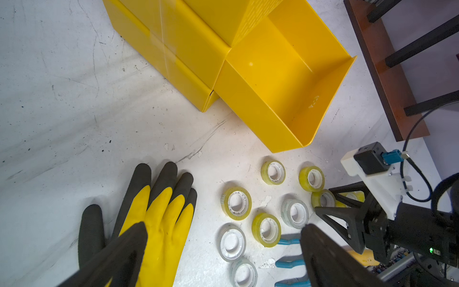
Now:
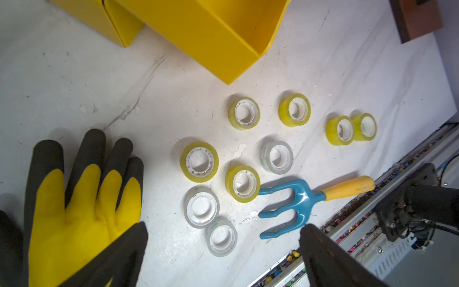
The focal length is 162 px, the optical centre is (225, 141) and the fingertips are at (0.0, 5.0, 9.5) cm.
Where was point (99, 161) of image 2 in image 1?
[172, 185]
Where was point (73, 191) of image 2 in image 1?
[151, 204]
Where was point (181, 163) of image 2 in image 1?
[223, 201]
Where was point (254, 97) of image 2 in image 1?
[281, 161]
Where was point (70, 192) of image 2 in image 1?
[149, 204]
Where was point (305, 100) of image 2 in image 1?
[320, 172]
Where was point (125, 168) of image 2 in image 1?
[188, 195]
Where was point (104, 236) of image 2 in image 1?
[159, 246]
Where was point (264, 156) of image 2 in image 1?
[285, 210]
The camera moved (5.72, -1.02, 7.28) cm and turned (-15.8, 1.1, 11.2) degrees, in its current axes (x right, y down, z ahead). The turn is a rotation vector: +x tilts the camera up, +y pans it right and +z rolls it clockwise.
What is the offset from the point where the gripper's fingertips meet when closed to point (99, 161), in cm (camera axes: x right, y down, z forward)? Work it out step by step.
Match in image 1: (172, 185)
Lens distortion: small
Corrected for the turn = (172, 185) rotated by (15.8, -1.1, -11.2) degrees = (176, 149)
Disparity in x = 176 - 99 = 77 px
Pixels from centre = 176 - 225 = -49 px
Depth = (focal length × move right - pixels from centre × move ahead) / disparity = (162 × 5.72 - (-49) × 7.28) / 77 = (926.64 - (-356.72)) / 77 = 1283.36 / 77 = 16.7 cm
Right of the camera ≈ -13.1 cm
Down from the camera ≈ 1.9 cm
From the fingertips = (right, down, depth) - fingertips = (-13.1, 1.9, 16.7) - (0.0, 5.0, 9.5) = (-13.1, -3.1, 7.2) cm
Would the fingertips close on that exact spot? no
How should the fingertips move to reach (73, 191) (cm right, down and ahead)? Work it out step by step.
Match in image 1: (151, 204)
Lens distortion: small
Corrected for the turn = (151, 204) rotated by (15.8, -1.1, -11.2) degrees = (162, 169)
Disparity in x = 162 - 73 = 89 px
Pixels from centre = 162 - 225 = -63 px
Depth = (focal length × move right - pixels from centre × move ahead) / disparity = (162 × 5.72 - (-63) × 7.28) / 89 = (926.64 - (-458.64)) / 89 = 1385.28 / 89 = 15.6 cm
Right of the camera ≈ -14.7 cm
Down from the camera ≈ 4.6 cm
From the fingertips = (right, down, depth) - fingertips = (-14.7, 4.6, 15.6) - (0.0, 5.0, 9.5) = (-14.7, -0.4, 6.1) cm
Would the fingertips close on that exact spot? no
